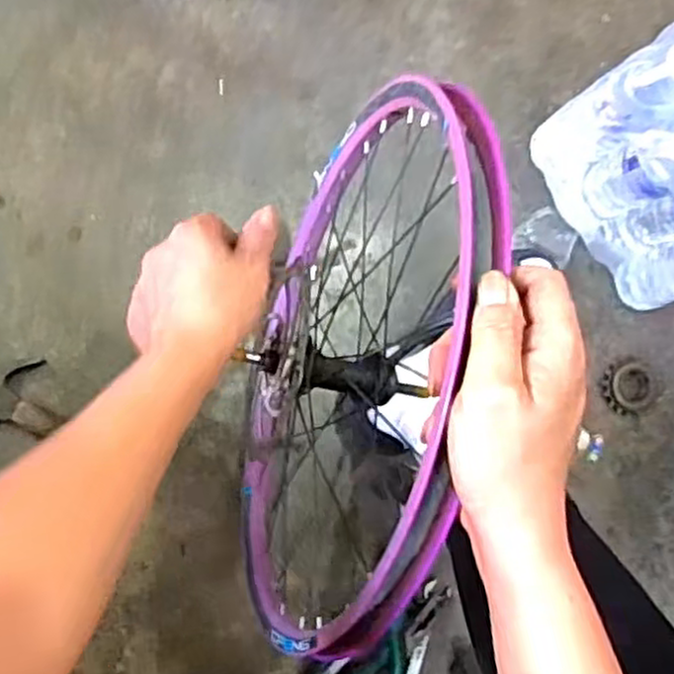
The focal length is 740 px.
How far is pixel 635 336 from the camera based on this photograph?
89.0 centimetres

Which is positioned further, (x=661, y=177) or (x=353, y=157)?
(x=661, y=177)

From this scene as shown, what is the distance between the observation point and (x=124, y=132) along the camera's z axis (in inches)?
29.78

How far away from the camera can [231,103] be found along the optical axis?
0.799 metres

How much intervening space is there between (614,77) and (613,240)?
0.194 m

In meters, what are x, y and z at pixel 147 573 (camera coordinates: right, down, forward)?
(-0.189, 0.236, 0.700)

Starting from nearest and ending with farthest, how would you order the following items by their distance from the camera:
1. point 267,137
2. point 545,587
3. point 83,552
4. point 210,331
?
1. point 83,552
2. point 545,587
3. point 210,331
4. point 267,137

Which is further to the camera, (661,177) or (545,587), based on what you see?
(661,177)

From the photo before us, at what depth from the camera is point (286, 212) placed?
799 mm

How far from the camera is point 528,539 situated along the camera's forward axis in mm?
345

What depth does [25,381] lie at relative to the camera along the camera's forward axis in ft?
2.288

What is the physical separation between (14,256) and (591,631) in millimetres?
613

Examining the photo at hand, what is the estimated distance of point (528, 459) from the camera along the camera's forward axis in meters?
0.347

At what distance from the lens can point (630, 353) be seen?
2.898 feet

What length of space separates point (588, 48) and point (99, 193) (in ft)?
1.853

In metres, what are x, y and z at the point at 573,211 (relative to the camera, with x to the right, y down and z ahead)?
(0.250, -0.129, 0.861)

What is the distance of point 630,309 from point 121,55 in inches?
24.06

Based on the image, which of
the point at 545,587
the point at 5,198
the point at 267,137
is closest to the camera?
the point at 545,587

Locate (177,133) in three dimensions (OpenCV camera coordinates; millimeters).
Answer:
(-166, -203, 776)

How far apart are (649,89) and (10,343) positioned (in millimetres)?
628

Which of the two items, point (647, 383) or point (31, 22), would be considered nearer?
point (31, 22)

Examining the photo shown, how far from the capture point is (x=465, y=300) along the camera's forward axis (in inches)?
14.88

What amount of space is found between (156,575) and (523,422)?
19.16 inches
